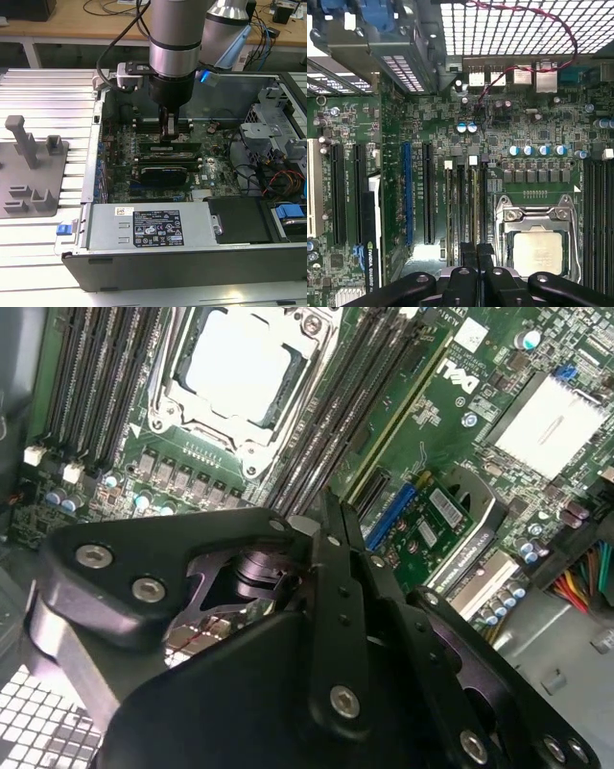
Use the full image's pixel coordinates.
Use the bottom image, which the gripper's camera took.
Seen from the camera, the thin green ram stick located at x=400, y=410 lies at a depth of 18.3 cm.
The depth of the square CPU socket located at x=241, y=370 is 18.7 cm.
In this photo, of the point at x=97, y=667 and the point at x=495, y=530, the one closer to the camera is the point at x=97, y=667.
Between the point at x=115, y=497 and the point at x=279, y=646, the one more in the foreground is the point at x=279, y=646.
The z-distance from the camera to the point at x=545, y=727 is 8.4 cm.
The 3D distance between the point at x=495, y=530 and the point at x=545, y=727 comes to 9.5 cm.
